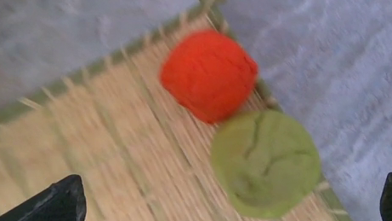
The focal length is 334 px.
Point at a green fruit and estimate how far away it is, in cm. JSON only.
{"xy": [265, 162], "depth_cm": 18.1}
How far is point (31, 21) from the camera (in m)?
0.27
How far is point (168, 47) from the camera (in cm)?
25.4
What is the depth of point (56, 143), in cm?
23.5
